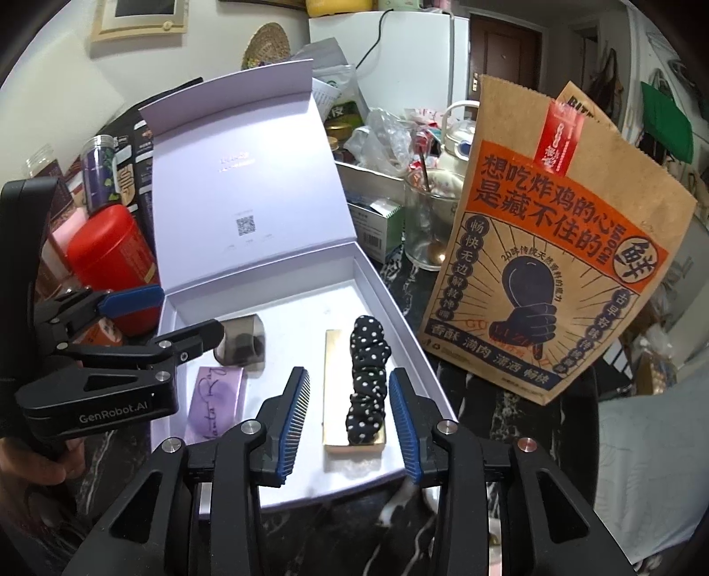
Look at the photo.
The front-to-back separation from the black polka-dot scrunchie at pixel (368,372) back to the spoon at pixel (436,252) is 14.7 cm.
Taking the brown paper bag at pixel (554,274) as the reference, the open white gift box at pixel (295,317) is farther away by 15.5 cm.
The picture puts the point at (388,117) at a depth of 32.4 cm.
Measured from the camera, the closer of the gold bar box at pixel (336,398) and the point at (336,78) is the gold bar box at pixel (336,398).
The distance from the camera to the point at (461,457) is 6.4 cm.
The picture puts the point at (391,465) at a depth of 18.9 cm.
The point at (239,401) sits 21.7 cm from the camera.
